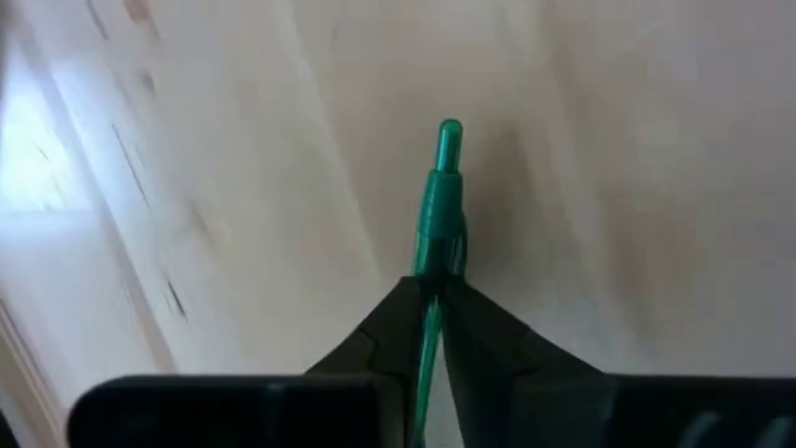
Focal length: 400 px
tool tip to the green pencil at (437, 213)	2.4 centimetres
